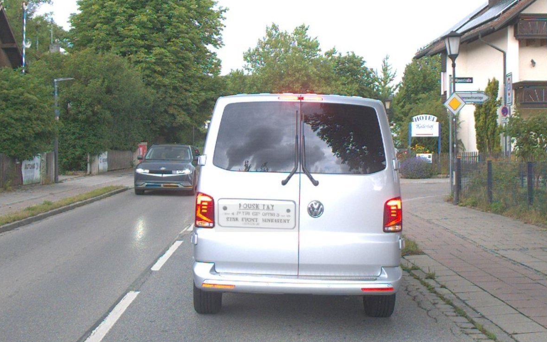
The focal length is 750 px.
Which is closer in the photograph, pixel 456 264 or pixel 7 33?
pixel 456 264

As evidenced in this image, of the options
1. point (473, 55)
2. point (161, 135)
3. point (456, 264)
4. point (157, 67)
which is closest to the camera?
point (456, 264)

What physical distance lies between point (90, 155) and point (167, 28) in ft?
48.6

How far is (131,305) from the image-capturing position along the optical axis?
24.0ft

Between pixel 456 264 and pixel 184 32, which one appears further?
pixel 184 32

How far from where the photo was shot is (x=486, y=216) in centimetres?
1538

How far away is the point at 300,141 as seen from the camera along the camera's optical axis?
6.18 meters

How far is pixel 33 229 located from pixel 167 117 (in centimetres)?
3455

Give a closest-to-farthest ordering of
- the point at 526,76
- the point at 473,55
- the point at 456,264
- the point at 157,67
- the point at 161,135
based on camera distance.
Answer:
1. the point at 456,264
2. the point at 526,76
3. the point at 473,55
4. the point at 157,67
5. the point at 161,135

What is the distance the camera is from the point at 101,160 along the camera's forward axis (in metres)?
36.5

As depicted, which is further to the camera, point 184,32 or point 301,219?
point 184,32

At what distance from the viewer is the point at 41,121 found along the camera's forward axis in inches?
949

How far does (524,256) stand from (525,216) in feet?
14.7

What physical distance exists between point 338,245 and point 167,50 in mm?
43578

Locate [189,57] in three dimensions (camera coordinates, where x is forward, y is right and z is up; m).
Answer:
(47.88, -5.41, 7.01)

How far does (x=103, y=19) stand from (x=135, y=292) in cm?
4231

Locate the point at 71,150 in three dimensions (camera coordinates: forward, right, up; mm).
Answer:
(35160, -9544, 929)

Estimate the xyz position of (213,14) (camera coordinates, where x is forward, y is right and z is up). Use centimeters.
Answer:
(5258, -427, 1058)

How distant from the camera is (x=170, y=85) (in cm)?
4716

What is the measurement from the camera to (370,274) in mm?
6128

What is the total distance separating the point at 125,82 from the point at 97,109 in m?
2.01

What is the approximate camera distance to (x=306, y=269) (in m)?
6.10

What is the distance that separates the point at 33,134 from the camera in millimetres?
23313
